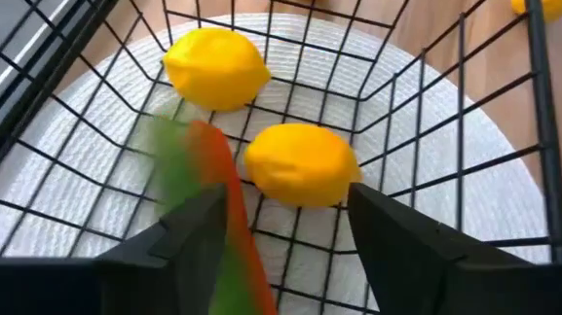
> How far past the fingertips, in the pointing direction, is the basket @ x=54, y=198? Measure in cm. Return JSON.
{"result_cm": 8.1}
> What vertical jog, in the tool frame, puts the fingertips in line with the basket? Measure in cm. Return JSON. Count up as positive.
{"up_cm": -4.8}
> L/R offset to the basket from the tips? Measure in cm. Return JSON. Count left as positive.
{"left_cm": 14.7}
